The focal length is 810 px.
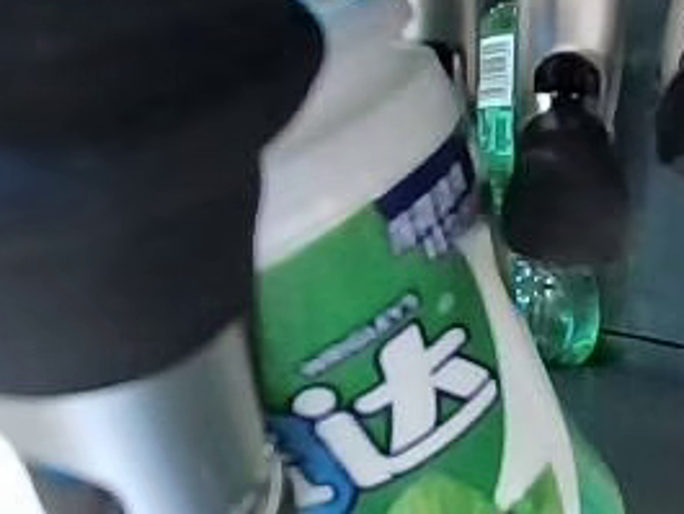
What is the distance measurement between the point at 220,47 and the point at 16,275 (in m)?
0.022

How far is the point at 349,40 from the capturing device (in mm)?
91

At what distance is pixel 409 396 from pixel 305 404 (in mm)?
12

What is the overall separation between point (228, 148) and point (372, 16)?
0.115ft

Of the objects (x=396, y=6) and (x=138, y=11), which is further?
(x=396, y=6)

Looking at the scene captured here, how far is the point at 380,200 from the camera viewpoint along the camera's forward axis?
0.093m

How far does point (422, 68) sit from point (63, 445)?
0.055 meters

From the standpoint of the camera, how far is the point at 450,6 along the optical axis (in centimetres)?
12.8

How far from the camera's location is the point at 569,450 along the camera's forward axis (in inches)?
4.52

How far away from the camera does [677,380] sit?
0.397 metres

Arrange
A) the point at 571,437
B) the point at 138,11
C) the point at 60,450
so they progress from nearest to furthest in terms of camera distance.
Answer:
1. the point at 138,11
2. the point at 60,450
3. the point at 571,437

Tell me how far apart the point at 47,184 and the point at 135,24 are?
13 mm

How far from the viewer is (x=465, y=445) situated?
103 millimetres

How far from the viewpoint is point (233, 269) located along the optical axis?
7.5 cm

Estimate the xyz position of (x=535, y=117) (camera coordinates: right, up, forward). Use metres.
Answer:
(0.031, 0.022, 0.126)

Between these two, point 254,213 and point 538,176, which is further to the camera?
point 538,176

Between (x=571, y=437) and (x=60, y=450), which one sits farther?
(x=571, y=437)

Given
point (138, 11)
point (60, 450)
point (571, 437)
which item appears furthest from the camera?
point (571, 437)

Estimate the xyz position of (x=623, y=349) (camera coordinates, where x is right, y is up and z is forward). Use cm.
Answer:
(15.8, -5.3, 43.7)

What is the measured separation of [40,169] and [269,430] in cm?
4.7

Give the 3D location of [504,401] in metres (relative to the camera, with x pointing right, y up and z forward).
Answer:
(0.021, -0.019, 0.105)

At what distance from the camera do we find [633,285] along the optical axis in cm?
43.2

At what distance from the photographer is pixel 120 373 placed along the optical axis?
0.241ft
